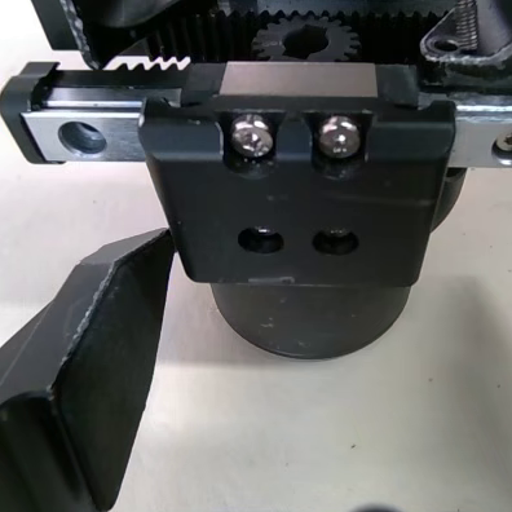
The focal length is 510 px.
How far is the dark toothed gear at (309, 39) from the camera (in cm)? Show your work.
True span ≈ 1.6 cm
Endpoints: (254, 39), (358, 39)
Apparent span = 358 - 254 = 104 px
Distance = focal length · true span / apparent span = 510 · 1.6 / 104 = 7.8 cm
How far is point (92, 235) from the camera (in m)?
0.127
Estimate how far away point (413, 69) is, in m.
0.066
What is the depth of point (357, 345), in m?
0.106
